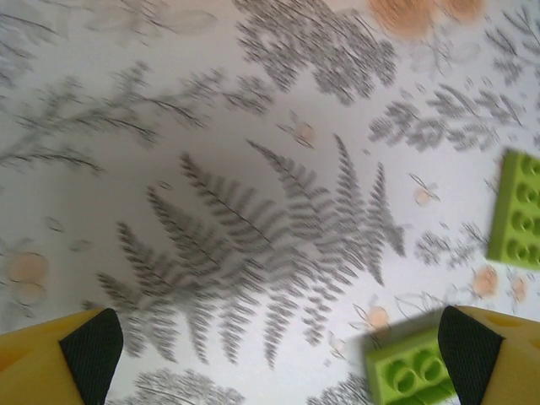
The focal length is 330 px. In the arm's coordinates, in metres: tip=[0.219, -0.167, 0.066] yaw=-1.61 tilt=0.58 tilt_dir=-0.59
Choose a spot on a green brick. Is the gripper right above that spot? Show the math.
Green brick: at (407, 373)
Going straight down, the gripper lands at: (239, 285)
Gap right in the image ≈ 0.082 m
Gap up in the image ≈ -0.048 m
Image right, in the arm's axes = (cos(yaw), sin(yaw)) = (cos(-1.61), sin(-1.61)) = (-0.039, -0.999)
Image up, in the arm's axes = (-sin(yaw), cos(yaw)) = (0.999, -0.039)
Move = gap right × image right + gap up × image up = 0.082 × (-0.039, -0.999) + (-0.048) × (0.999, -0.039) = (-0.051, -0.080) m
Target = tip + move = (0.219, -0.167) + (-0.051, -0.080) = (0.168, -0.247) m
Length of the move = √((-0.051)² + (-0.080)²) = 0.095 m
Lined up (within 0.02 m)? 0.095 ≥ 0.02, so no
